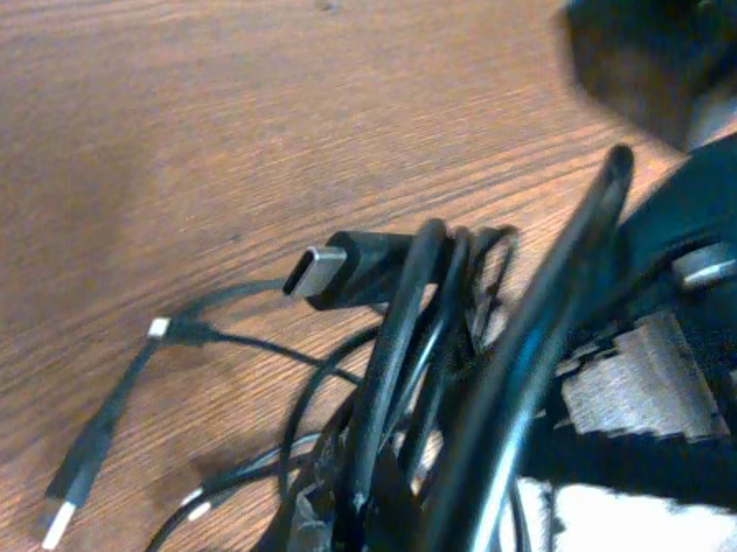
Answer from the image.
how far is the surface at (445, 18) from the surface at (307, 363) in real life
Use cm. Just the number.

26.1

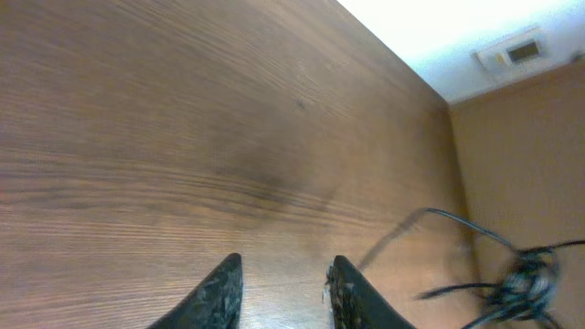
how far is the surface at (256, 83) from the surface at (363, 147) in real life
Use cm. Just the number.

23.2

